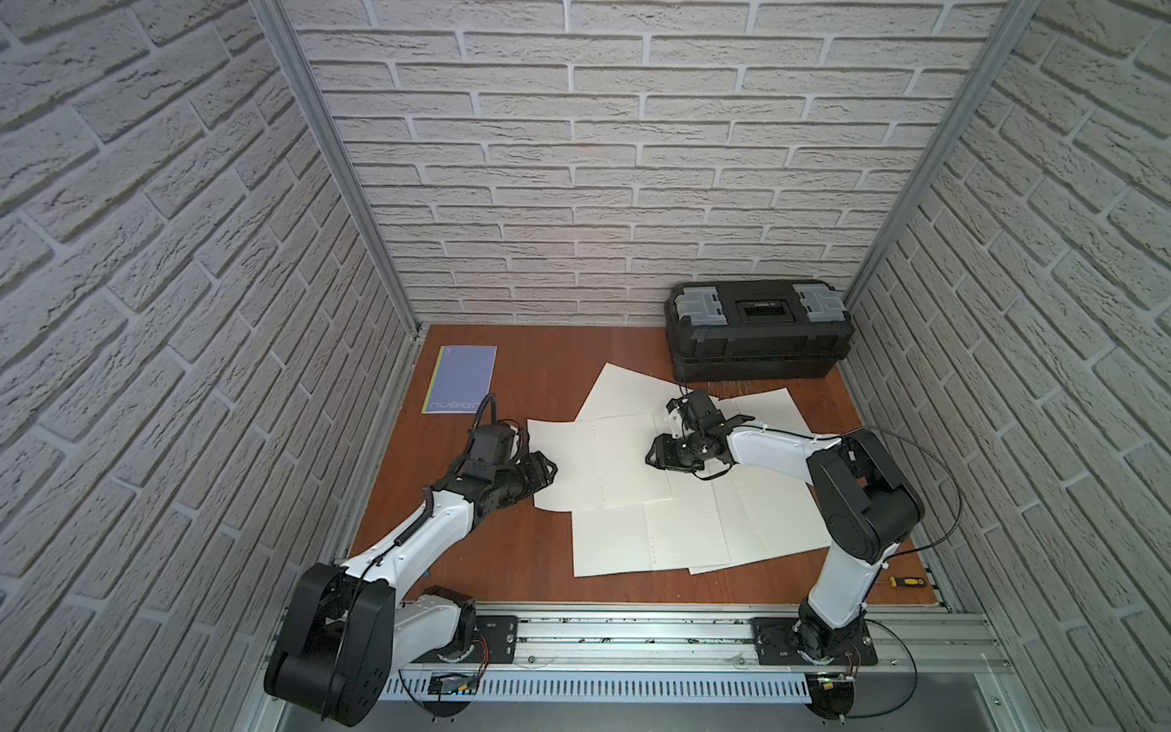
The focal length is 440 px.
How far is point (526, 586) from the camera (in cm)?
82.0
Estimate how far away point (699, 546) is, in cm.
85.6
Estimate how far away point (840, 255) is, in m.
1.095
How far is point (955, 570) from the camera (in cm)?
84.5
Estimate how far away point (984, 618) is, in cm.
78.5
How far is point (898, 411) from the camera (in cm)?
100.8
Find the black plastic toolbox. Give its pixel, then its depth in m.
(718, 330), 0.994 m
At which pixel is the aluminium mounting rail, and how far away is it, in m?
(913, 642), 0.771 m
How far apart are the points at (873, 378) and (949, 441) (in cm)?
27.9
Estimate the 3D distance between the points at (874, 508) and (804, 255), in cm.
76.7
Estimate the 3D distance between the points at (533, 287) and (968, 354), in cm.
94.4
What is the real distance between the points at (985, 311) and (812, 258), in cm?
40.4
